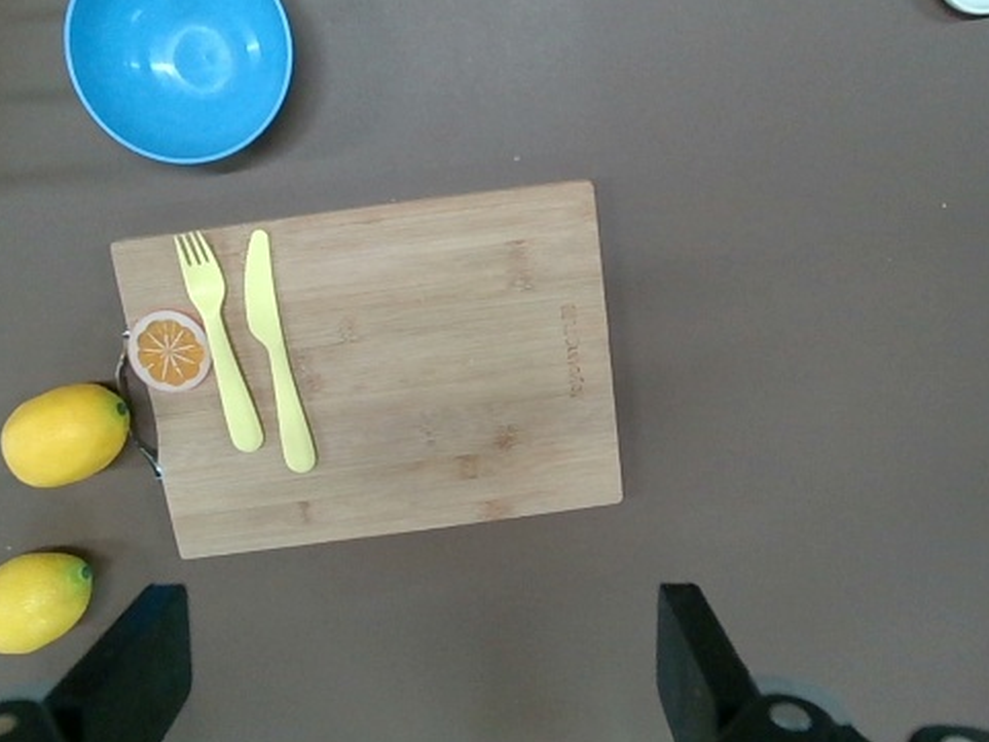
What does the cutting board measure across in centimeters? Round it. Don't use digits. thirty-two centimetres
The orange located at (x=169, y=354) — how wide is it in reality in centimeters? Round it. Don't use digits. six centimetres
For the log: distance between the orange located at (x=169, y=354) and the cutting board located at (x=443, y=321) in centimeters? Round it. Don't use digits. nineteen centimetres
